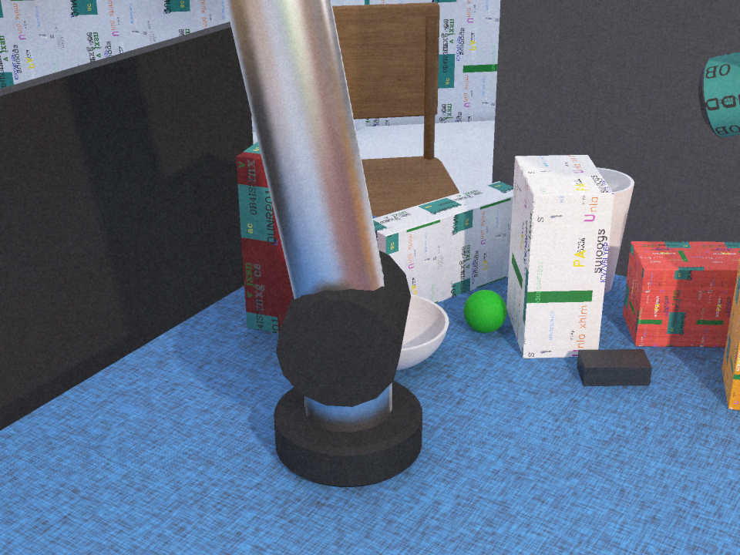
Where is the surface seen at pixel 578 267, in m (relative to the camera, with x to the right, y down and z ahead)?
(0.178, -0.008, 0.901)

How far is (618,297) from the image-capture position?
1.045 meters

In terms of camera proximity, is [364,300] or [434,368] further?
[434,368]

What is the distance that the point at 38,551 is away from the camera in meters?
0.713

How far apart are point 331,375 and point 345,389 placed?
15mm

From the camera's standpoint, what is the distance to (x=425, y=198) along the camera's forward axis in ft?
8.060

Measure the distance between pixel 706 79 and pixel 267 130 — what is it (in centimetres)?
28.4

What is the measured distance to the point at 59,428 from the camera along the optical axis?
844 millimetres

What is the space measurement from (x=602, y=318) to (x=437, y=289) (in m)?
0.160

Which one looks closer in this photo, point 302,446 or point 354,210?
point 354,210

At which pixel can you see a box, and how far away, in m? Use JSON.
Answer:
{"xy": [558, 254], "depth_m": 0.895}

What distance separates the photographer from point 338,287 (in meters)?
0.726

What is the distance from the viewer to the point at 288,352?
2.415ft

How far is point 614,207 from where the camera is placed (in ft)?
3.282

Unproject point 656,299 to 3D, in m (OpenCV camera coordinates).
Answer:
(0.254, 0.019, 0.935)

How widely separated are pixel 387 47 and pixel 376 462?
193.6 cm

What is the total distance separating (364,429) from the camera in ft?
2.555

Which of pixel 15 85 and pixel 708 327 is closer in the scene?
pixel 708 327

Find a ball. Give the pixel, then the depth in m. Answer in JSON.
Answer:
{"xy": [485, 311], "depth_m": 0.958}
